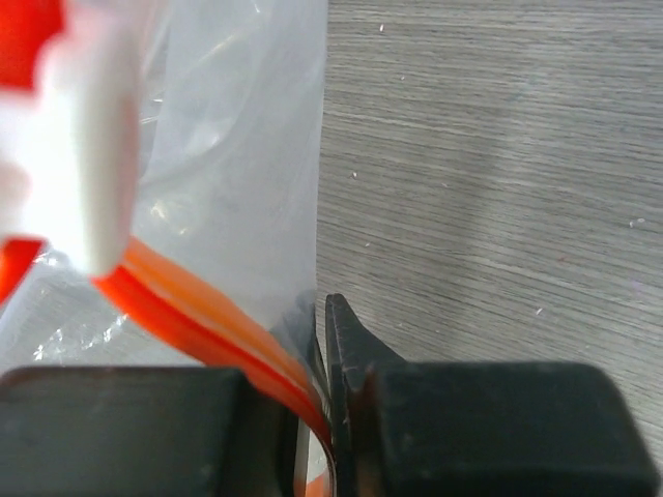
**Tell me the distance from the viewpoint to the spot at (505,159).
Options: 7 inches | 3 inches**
7 inches

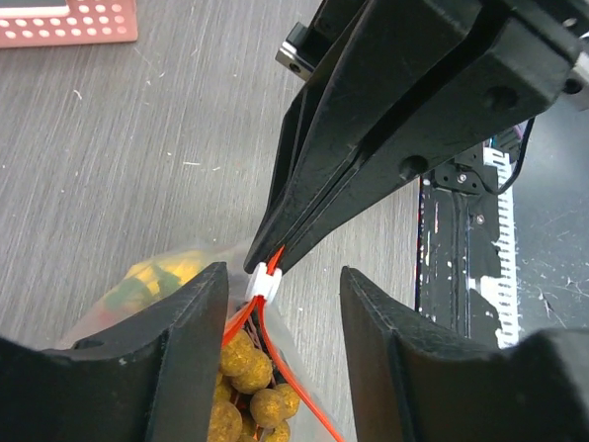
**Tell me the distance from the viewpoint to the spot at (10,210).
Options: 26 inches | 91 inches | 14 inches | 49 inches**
14 inches

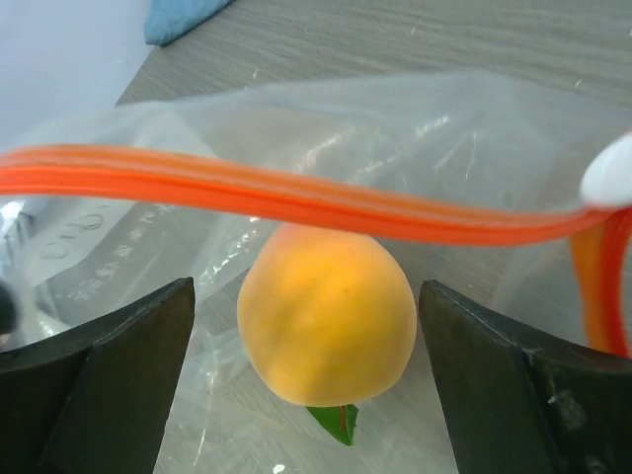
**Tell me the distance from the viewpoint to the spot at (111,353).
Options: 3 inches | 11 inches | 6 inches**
3 inches

